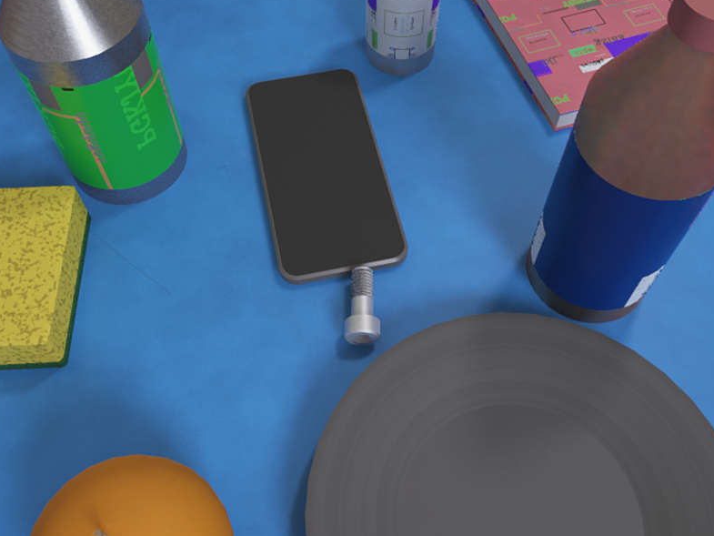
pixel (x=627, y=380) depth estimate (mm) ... 366
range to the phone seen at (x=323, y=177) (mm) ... 441
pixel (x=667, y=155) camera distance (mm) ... 287
